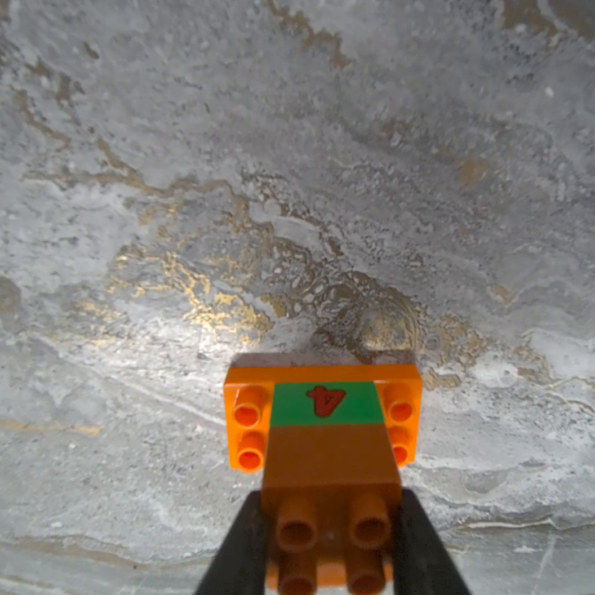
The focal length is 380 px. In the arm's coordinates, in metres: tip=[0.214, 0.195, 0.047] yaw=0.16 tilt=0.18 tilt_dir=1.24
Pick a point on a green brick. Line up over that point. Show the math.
Green brick: at (324, 402)
Going straight down, the gripper lands at: (336, 513)
Offset right in the image ≈ -0.002 m
Offset up in the image ≈ 0.019 m
Image right, in the arm's axes = (cos(yaw), sin(yaw)) = (cos(0.16), sin(0.16)) = (0.987, 0.159)
Image up, in the arm's axes = (-sin(yaw), cos(yaw)) = (-0.159, 0.987)
Move = offset right × image right + offset up × image up = -0.002 × (0.987, 0.159) + 0.019 × (-0.159, 0.987) = (-0.005, 0.018) m
Target = tip + move = (0.214, 0.195) + (-0.005, 0.018) = (0.209, 0.213) m
Distance to move = √((-0.005)² + 0.018²) = 0.019 m
Lined up before the move (within 0.02 m)? 0.019 < 0.02, so yes
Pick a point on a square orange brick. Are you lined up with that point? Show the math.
Square orange brick: at (328, 476)
Going straight down, the gripper lands at: (336, 513)
Offset right in the image ≈ -0.002 m
Offset up in the image ≈ 0.017 m
Image right, in the arm's axes = (cos(yaw), sin(yaw)) = (cos(0.16), sin(0.16)) = (0.987, 0.159)
Image up, in the arm's axes = (-sin(yaw), cos(yaw)) = (-0.159, 0.987)
Move = offset right × image right + offset up × image up = -0.002 × (0.987, 0.159) + 0.017 × (-0.159, 0.987) = (-0.005, 0.016) m
Target = tip + move = (0.214, 0.195) + (-0.005, 0.016) = (0.209, 0.211) m
Distance to move = √((-0.005)² + 0.016²) = 0.017 m
Lined up (within 0.02 m)? 0.017 < 0.02, so yes
